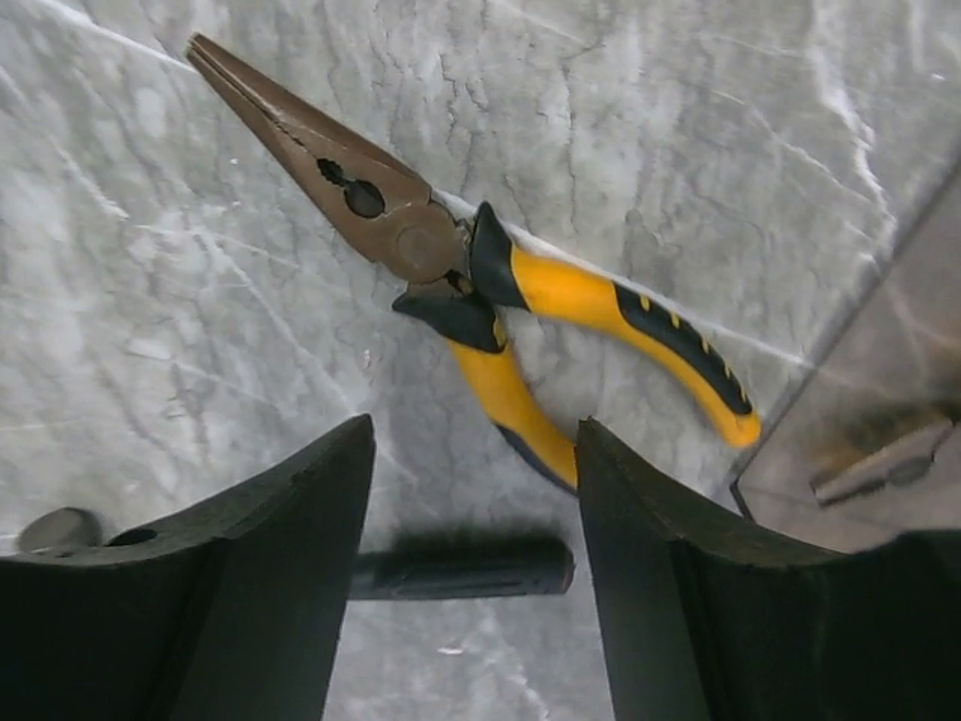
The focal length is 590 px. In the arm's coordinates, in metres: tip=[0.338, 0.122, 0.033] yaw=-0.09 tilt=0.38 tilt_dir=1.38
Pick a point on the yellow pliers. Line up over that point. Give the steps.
Yellow pliers: at (461, 266)
Spot straight below the gripper: (471, 390)
Offset right in the image: about -0.002 m
Offset up in the image: about 0.040 m
Image right, in the arm's axes = (cos(yaw), sin(yaw)) = (cos(-0.09), sin(-0.09)) = (0.996, -0.090)
Image up, in the arm's axes = (-sin(yaw), cos(yaw)) = (0.090, 0.996)
Move = offset right * image right + offset up * image up = -0.002 * (0.996, -0.090) + 0.040 * (0.090, 0.996) = (0.002, 0.040) m
Target = tip + move = (0.338, 0.122) + (0.002, 0.040) = (0.340, 0.162) m
Distance to move = sqrt(0.002^2 + 0.040^2) = 0.040 m
Lined up before the move (within 0.02 m)? 0.040 >= 0.02, so no
